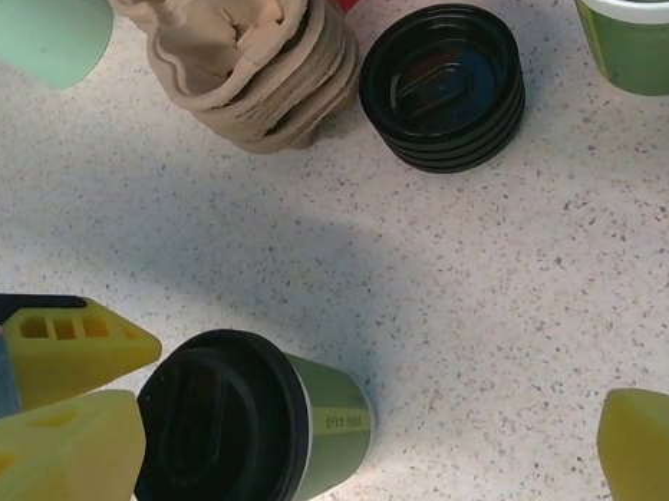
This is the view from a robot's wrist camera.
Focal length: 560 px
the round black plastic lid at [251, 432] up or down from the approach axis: down
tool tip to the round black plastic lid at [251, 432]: 14.3 cm
